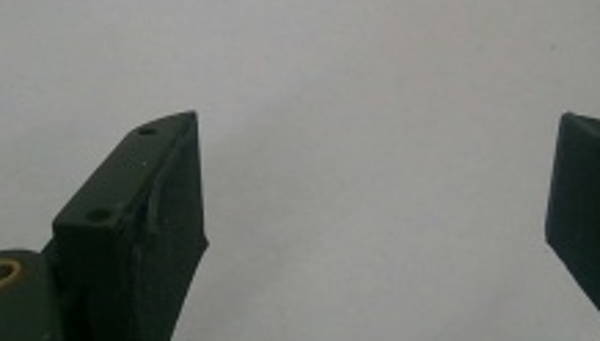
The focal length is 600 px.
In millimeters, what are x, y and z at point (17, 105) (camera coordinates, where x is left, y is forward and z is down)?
(75, 160, -17)

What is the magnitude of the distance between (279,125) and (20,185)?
7.4 cm

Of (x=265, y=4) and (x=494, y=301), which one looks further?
(x=265, y=4)

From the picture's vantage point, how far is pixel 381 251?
0.178m

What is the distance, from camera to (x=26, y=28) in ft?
0.561

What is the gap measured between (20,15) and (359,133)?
4.23 inches

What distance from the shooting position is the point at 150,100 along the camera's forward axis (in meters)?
0.174

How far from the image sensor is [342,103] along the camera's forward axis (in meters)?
0.198

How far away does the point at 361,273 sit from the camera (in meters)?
0.172

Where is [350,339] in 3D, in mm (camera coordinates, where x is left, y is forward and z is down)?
(-14, 163, 46)

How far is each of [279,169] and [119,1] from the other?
0.073m

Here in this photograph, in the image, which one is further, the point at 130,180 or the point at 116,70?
the point at 116,70

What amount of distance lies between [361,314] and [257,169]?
0.167ft

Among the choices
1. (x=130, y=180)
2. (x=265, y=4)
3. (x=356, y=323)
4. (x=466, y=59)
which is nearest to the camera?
(x=130, y=180)

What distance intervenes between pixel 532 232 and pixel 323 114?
3.21 inches

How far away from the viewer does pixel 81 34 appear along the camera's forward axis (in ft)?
0.578

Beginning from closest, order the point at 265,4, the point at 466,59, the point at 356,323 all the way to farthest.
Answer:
the point at 356,323 < the point at 265,4 < the point at 466,59

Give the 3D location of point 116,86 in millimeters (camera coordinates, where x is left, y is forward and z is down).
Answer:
(52, 173, -24)

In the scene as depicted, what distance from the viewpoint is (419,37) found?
0.224 m

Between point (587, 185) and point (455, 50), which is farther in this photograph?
point (455, 50)

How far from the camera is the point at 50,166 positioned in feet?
0.512

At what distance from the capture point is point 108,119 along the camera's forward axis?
16.7 cm

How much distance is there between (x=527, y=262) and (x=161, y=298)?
14.4 centimetres
